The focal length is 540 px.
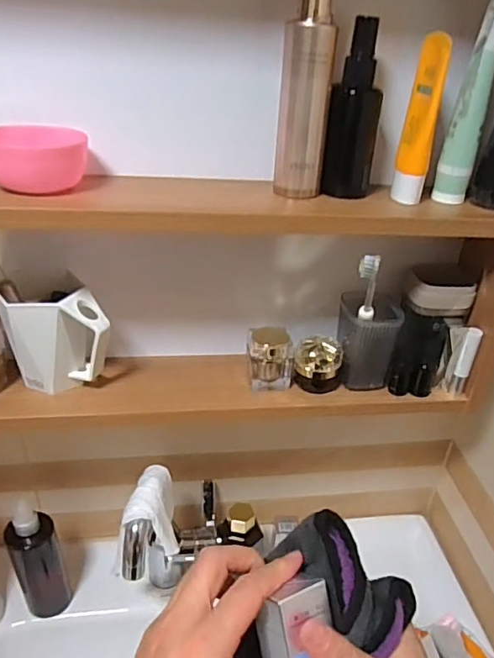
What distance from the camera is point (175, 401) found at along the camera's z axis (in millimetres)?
576

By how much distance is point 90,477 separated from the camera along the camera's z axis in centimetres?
73.2

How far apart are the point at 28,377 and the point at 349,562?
39.0 cm

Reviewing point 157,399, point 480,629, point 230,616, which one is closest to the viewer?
point 230,616

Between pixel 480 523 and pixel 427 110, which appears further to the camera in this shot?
pixel 480 523

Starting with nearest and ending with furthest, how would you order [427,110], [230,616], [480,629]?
[230,616], [427,110], [480,629]

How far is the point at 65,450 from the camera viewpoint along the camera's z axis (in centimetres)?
70.5

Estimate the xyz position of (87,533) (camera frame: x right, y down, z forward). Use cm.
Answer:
(-23.0, 29.7, 76.6)

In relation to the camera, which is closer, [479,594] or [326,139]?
[326,139]

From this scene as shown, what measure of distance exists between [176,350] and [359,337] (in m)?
0.21

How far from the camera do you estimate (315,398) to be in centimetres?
57.9

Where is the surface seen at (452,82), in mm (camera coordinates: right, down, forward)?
(186, -218, 517)

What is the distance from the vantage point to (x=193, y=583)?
11.30 inches

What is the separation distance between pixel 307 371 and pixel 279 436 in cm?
21.4

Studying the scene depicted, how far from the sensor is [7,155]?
457 mm

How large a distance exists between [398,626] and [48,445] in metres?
0.53

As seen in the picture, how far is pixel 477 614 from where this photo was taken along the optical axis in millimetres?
688

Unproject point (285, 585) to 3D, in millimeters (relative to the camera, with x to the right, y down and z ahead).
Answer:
(22, 150, 301)

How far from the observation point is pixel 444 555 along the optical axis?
2.565ft

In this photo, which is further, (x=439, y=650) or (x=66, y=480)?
(x=66, y=480)

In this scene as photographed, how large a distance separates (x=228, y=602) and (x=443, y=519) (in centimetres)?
63.6

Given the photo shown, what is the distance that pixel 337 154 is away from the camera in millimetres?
503

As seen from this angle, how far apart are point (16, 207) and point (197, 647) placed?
35.8 centimetres
